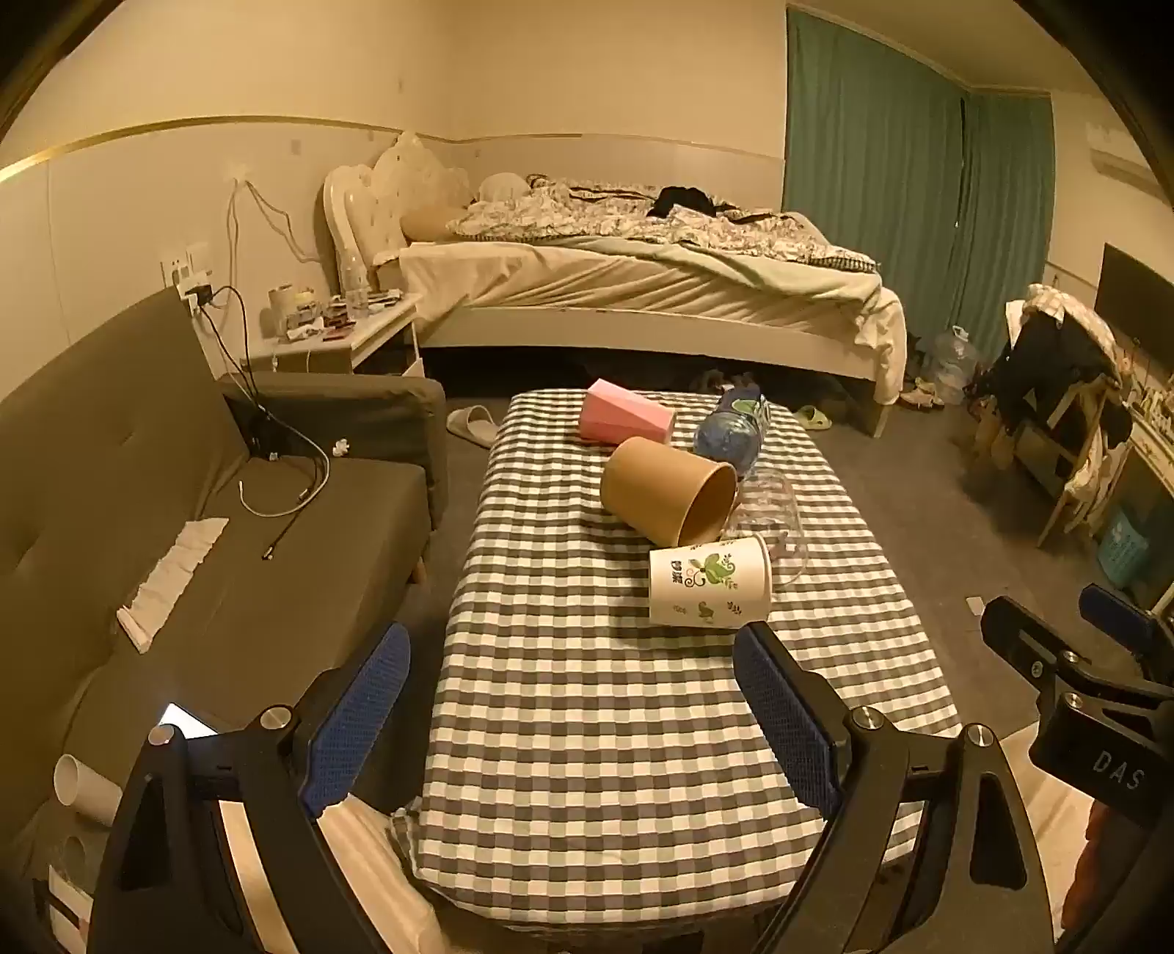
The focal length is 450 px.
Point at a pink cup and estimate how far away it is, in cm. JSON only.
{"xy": [626, 421], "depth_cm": 46.9}
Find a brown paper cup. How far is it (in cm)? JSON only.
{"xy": [670, 491], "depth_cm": 33.0}
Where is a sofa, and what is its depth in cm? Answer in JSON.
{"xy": [282, 599], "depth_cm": 56.4}
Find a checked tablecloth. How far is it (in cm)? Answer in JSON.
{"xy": [602, 771], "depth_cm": 23.5}
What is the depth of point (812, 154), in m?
1.97
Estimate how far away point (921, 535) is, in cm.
112.2
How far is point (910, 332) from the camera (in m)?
2.57
